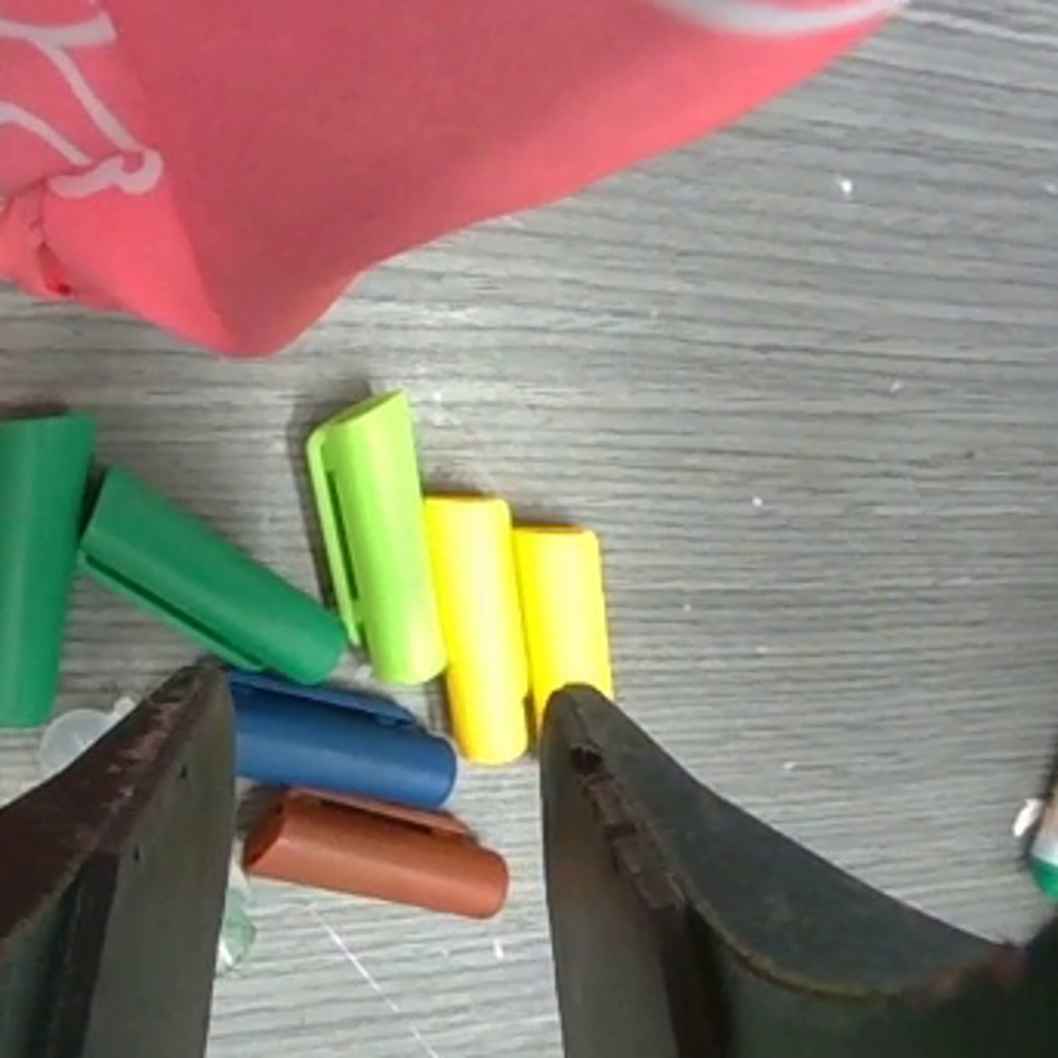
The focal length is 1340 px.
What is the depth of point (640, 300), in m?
0.205
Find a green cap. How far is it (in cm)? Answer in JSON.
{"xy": [35, 451], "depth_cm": 16.7}
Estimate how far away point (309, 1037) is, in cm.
21.0
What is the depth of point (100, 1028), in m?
0.083
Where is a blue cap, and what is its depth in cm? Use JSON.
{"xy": [334, 741], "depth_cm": 19.1}
